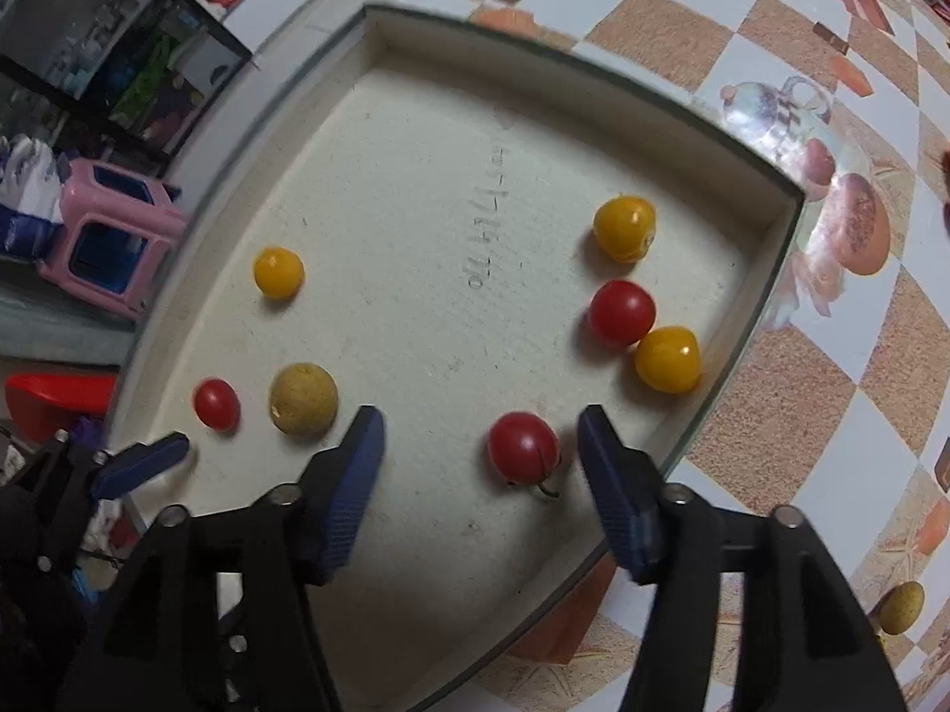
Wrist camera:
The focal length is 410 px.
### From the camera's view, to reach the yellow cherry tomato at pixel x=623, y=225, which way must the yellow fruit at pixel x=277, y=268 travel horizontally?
right

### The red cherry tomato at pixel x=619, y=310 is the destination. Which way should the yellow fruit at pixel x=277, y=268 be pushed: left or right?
right

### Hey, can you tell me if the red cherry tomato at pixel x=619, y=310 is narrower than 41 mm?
yes

